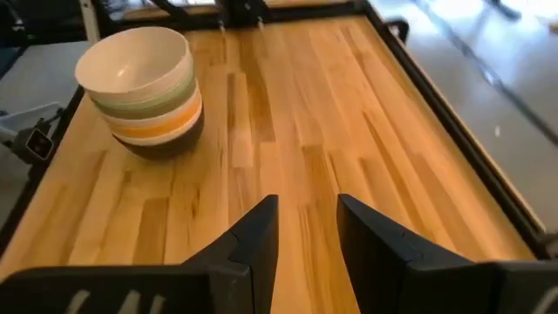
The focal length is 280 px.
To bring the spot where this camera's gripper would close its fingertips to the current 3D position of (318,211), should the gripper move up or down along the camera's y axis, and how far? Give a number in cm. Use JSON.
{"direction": "down", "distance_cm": 6.2}

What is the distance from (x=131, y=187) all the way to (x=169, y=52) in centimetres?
22.7

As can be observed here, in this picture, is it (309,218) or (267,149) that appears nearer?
(309,218)

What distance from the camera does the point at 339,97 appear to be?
0.599 metres

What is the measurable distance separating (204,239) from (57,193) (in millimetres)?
271

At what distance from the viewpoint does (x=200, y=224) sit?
0.422 metres

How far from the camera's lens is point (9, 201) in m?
0.484

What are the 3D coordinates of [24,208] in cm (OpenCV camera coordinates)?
(-41.0, 7.8, 44.4)

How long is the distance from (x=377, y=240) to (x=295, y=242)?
1.137 ft

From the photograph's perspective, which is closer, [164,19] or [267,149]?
[267,149]

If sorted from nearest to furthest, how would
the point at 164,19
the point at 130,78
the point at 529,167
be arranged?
the point at 130,78
the point at 164,19
the point at 529,167

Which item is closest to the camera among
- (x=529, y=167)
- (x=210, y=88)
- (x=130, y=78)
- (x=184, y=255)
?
(x=184, y=255)

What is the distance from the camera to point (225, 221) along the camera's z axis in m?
0.425

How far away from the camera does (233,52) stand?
0.721 metres

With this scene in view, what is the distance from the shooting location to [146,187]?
0.465 m

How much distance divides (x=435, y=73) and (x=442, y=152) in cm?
188.6

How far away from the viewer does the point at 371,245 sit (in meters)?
0.073

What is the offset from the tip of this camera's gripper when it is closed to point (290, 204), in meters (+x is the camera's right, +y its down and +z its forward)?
(0.001, 0.053, 0.332)

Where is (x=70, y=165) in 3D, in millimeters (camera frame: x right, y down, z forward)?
(-378, 12, 497)

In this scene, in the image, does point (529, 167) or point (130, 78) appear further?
point (529, 167)

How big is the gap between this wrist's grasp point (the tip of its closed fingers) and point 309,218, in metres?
0.325

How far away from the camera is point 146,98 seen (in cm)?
35.7

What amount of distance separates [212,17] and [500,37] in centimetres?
263.2

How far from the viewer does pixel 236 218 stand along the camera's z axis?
0.428m

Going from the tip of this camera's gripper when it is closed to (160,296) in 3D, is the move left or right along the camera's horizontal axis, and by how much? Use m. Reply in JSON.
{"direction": "left", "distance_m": 0.026}

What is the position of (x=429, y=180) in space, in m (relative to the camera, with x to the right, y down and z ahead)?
(0.239, 0.035, 0.462)

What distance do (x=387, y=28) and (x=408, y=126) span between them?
1.137ft
